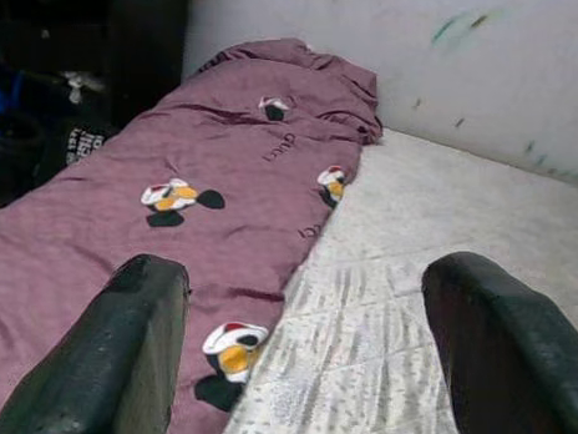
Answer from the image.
Input: Check whether the spot at x=386, y=213 lies at a greater depth than the spot at x=322, y=278.
Output: Yep.
Input: Check whether the spot at x=84, y=190 lies at a greater depth than the spot at x=371, y=415.
Output: Yep.
Input: Check whether the spot at x=181, y=105 lies at a greater depth than the spot at x=310, y=237.
Output: Yep.
